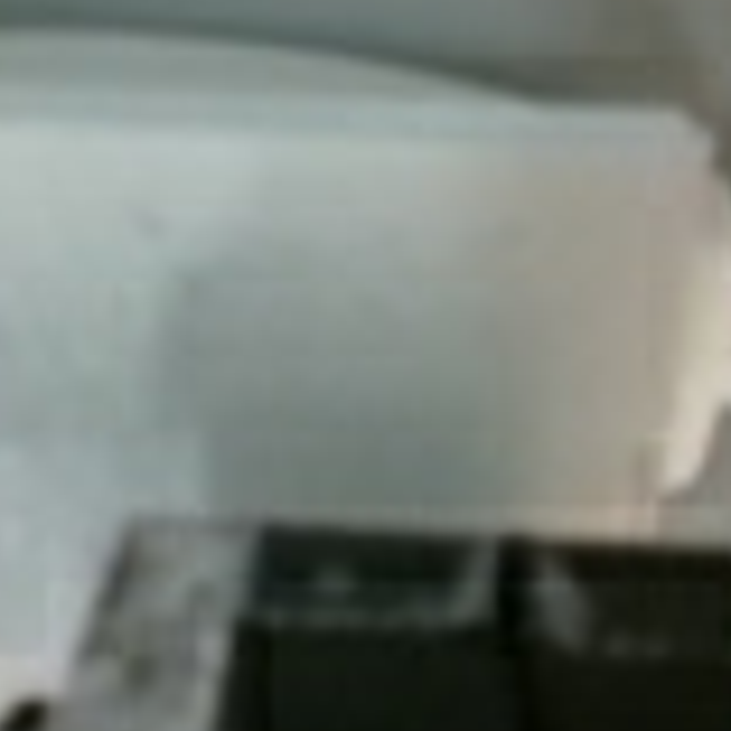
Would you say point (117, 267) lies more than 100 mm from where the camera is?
nope
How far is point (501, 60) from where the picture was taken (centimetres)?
~7.6 cm
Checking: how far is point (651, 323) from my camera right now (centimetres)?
~6.1 cm
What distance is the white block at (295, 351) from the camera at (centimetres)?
~6.0 cm
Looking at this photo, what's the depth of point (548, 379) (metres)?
~0.060 m
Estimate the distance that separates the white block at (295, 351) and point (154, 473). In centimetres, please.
~0.9 cm
